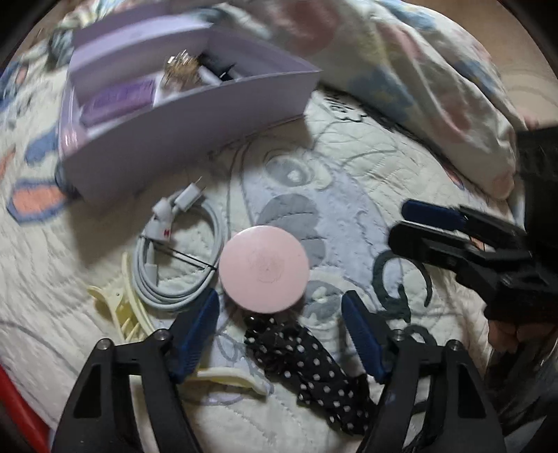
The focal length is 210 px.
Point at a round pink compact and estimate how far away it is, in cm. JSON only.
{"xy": [264, 266], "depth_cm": 11.3}
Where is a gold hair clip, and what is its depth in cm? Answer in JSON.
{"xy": [181, 68], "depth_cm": 16.5}
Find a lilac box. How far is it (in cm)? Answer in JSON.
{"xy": [111, 159], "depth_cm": 9.3}
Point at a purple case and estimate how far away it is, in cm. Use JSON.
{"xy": [121, 99], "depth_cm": 14.2}
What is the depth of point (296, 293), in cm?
11.1
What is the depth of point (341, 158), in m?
0.20
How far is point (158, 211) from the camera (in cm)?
11.2
